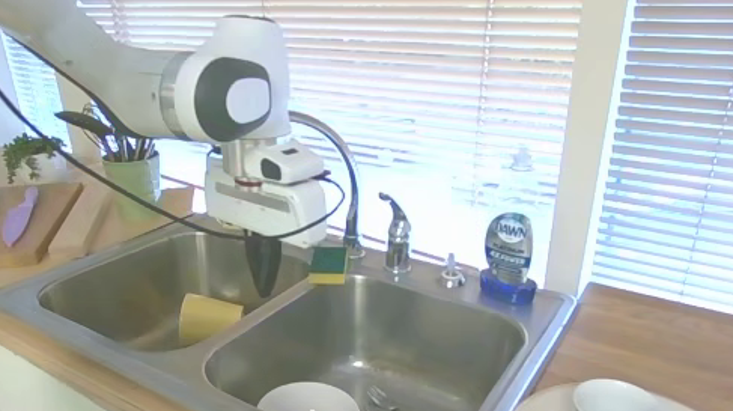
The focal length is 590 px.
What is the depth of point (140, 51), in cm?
62.7
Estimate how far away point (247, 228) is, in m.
0.756
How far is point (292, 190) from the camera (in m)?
0.666
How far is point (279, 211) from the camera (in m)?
0.700
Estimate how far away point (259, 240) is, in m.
0.755
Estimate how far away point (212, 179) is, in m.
0.775
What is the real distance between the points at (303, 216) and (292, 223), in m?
0.022
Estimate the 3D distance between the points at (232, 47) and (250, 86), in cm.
4.5
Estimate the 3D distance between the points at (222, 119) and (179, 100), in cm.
4.4
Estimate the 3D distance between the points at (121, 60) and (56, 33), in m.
0.085
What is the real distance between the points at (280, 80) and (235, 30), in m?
0.073
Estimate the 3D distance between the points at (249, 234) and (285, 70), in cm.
21.2
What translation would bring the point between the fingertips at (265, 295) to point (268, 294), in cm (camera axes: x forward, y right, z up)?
-0.9, 0.5, 0.2
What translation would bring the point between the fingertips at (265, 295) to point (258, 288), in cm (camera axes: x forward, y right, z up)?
-1.1, -0.9, 1.1
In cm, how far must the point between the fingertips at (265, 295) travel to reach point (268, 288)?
1.9
